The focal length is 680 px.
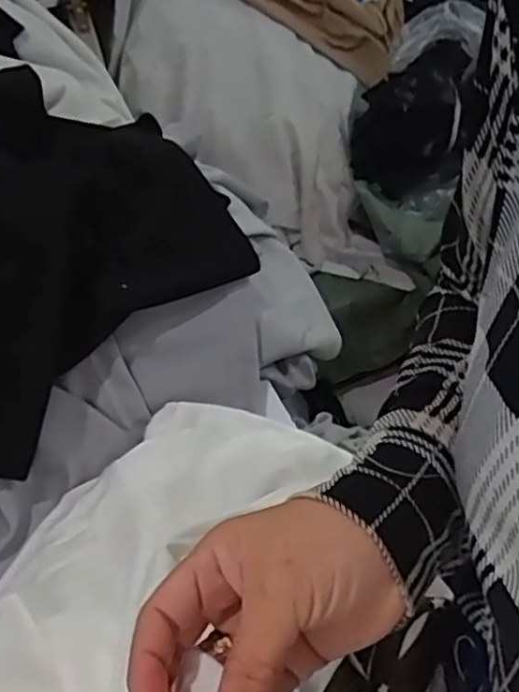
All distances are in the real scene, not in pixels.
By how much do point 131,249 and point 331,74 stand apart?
3.530 feet

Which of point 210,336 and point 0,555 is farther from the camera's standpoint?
point 210,336

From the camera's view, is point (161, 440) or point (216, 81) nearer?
point (161, 440)

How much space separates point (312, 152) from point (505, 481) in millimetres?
1233

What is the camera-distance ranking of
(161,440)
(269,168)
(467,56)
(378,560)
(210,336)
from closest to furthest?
1. (378,560)
2. (161,440)
3. (210,336)
4. (269,168)
5. (467,56)

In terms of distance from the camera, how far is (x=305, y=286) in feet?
2.255

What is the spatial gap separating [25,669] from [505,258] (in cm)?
34.0

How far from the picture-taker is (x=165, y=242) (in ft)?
1.902

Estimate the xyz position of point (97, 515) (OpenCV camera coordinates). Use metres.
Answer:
(-0.109, 0.115, 0.472)

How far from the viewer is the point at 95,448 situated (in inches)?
21.75

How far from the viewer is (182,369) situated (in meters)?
0.577

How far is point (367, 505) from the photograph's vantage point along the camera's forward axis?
0.899 feet

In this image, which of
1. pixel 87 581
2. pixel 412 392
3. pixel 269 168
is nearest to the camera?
pixel 412 392

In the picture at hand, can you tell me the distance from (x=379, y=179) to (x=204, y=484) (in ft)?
3.477

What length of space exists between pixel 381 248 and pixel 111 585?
1060 mm

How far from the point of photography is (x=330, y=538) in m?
0.262

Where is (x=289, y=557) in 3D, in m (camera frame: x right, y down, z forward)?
(0.012, 0.080, 0.260)

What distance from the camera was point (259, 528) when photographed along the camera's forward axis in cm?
27.8

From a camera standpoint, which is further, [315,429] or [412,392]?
[315,429]

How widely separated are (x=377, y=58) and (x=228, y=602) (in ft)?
4.843

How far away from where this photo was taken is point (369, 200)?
4.446 ft

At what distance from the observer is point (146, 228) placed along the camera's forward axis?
1.907ft

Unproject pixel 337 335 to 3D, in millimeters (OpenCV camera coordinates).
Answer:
(78, -11, 673)
